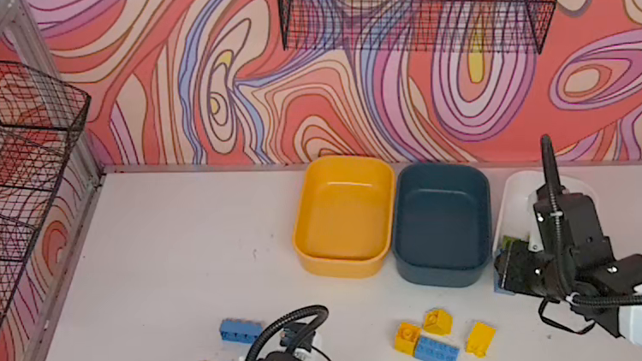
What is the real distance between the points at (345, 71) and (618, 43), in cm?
47.7
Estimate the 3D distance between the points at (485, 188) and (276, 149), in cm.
42.5
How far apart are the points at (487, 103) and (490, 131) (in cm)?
6.6
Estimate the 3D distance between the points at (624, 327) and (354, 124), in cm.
72.5
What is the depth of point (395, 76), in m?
1.15
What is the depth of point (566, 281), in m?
0.66
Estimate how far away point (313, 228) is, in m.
1.15
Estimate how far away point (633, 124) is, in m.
1.23
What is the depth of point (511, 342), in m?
1.00
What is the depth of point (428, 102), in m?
1.19
